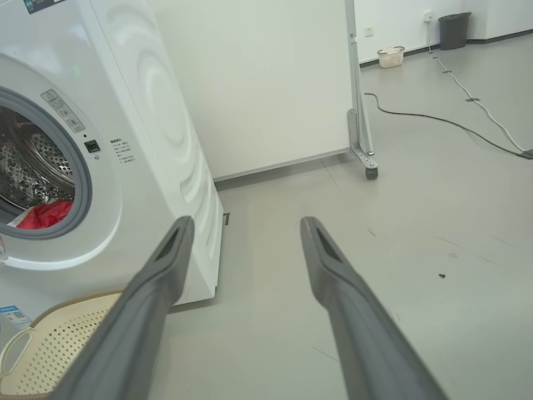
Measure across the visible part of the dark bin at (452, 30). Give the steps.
Real span ~ 24.3 cm
Edge pixels: (439, 31), (467, 30)
Span in pixels = sqrt((467 - 439)**2 + (31 - 30)**2) = 28 px
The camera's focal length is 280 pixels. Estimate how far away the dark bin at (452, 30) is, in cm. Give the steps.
Distance from the camera = focal length * real span / span in pixels = 280 * 24.3 / 28 = 243.0 cm
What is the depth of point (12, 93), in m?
0.467
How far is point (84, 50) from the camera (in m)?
0.419
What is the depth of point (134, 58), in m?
0.536
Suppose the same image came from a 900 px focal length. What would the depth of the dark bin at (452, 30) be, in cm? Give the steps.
Distance from the camera = focal length * real span / span in pixels = 900 * 24.3 / 28 = 781.1 cm
